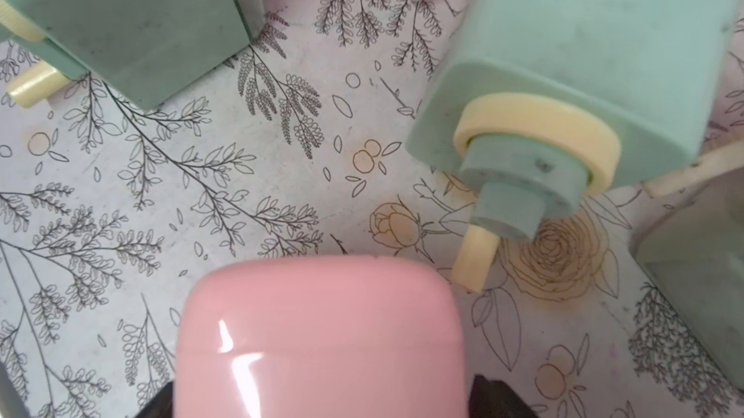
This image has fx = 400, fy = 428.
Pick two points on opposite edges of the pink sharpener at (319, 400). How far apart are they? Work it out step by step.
Actual span ≈ 5.3 cm
Edge pixels: (174, 400), (466, 400)
Apparent span = 466 − 174 = 292 px
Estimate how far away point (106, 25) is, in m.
0.113
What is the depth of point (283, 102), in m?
0.163
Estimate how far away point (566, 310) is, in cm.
14.4
